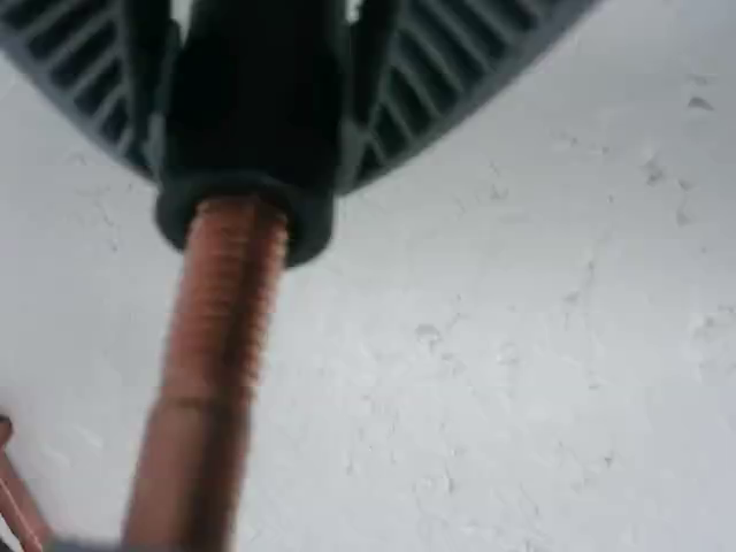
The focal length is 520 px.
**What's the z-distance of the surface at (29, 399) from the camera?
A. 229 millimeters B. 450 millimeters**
A.

